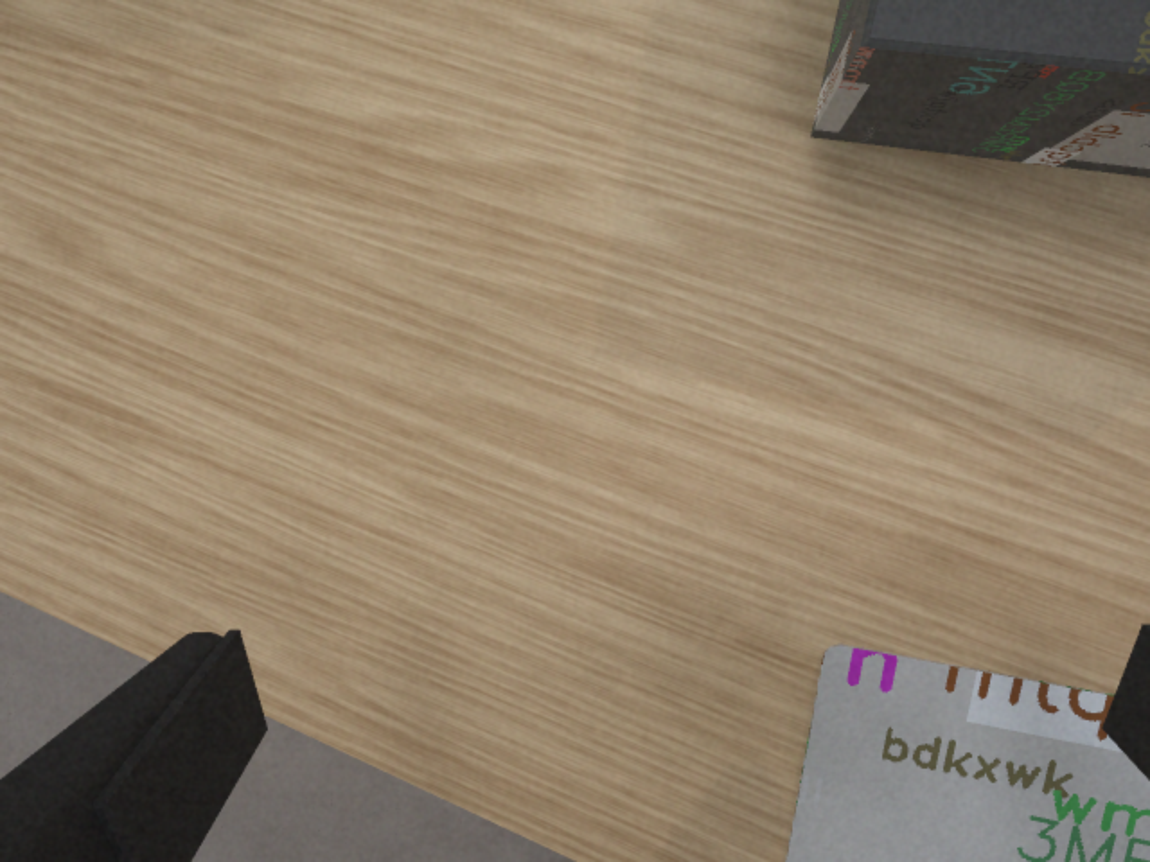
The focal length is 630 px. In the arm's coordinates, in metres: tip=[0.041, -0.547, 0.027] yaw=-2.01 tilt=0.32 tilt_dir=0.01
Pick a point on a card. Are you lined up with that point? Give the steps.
Card: at (962, 769)
Where the gripper would land: (680, 569)
Offset right in the picture ≈ 0.051 m
Offset up in the picture ≈ -0.036 m
Picture right, in the arm's axes = (cos(yaw), sin(yaw)) = (cos(-2.01), sin(-2.01)) = (-0.425, -0.905)
Picture up, in the arm's axes = (-sin(yaw), cos(yaw)) = (0.905, -0.425)
Move = offset right × picture right + offset up × picture up = 0.051 × (-0.425, -0.905) + (-0.036) × (0.905, -0.425) = (-0.054, -0.031) m
New position = tip + move = (0.041, -0.547) + (-0.054, -0.031) = (-0.013, -0.578) m
Distance to move = √((-0.054)² + (-0.031)²) = 0.062 m
Lined up (within 0.02 m)? 0.062 ≥ 0.02, so no
